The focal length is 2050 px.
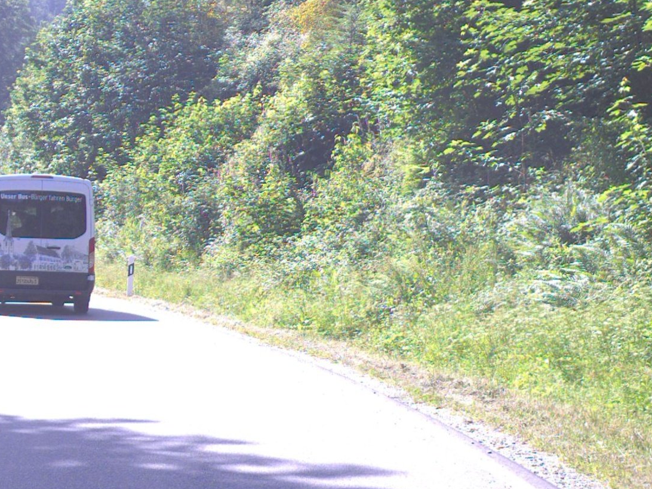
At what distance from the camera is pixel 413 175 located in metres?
45.0

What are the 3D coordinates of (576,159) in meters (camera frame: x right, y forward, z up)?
(4.47, 36.62, 1.51)

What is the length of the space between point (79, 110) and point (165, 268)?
87.5ft

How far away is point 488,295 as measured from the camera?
29.3 m

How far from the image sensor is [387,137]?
4771 cm

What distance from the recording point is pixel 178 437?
15.0m

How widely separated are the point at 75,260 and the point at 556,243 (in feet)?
31.4

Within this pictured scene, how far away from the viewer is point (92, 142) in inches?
3055

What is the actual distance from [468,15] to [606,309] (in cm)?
1654

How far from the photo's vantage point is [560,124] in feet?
112

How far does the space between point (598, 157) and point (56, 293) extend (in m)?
9.51

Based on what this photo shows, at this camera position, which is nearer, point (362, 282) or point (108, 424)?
point (108, 424)

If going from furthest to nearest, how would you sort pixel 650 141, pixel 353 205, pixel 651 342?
pixel 353 205
pixel 650 141
pixel 651 342

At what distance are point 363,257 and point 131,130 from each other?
3643 centimetres

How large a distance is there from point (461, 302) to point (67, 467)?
1693 centimetres

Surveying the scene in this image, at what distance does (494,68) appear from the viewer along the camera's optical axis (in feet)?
128

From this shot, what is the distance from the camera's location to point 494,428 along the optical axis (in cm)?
1600

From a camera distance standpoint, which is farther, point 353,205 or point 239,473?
point 353,205

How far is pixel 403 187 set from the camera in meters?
39.0

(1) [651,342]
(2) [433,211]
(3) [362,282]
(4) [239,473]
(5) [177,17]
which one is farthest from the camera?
(5) [177,17]

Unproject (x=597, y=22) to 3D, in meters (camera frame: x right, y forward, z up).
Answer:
(4.23, 31.99, 3.43)

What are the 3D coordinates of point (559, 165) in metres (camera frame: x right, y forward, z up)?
(4.13, 36.26, 1.39)

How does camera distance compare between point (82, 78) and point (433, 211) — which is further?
point (82, 78)
